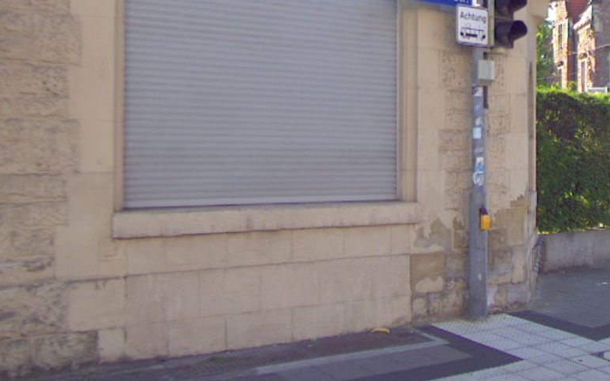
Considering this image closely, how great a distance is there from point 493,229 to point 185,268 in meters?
3.04

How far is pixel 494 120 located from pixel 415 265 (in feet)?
5.33

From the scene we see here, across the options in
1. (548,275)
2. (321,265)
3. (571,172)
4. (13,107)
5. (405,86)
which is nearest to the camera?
(13,107)

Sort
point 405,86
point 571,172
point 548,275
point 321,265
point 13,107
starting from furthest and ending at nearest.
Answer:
point 571,172, point 548,275, point 405,86, point 321,265, point 13,107

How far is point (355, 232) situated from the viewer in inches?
273

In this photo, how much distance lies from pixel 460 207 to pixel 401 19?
181cm

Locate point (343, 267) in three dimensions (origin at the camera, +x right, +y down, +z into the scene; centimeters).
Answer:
(36, 64, 687)

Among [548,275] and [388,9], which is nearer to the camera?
[388,9]

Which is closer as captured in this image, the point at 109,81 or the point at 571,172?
the point at 109,81

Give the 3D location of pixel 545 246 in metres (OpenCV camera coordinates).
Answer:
(3.18, 0.73, 10.06)

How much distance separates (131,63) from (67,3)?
0.66m

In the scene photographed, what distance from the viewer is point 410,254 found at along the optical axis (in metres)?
7.15

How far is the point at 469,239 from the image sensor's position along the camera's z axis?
7373mm

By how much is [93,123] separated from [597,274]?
21.4ft

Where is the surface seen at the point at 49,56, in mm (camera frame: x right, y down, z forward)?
(-1784, -926, 5850)

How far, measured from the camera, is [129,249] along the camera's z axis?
6127 millimetres

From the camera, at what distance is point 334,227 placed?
684 cm

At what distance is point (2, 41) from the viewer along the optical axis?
5690 millimetres

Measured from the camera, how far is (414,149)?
7.25m

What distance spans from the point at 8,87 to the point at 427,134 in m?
3.51

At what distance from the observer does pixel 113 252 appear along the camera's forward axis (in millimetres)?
6077

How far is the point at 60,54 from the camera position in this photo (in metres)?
5.88

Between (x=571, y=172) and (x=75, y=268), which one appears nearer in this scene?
(x=75, y=268)
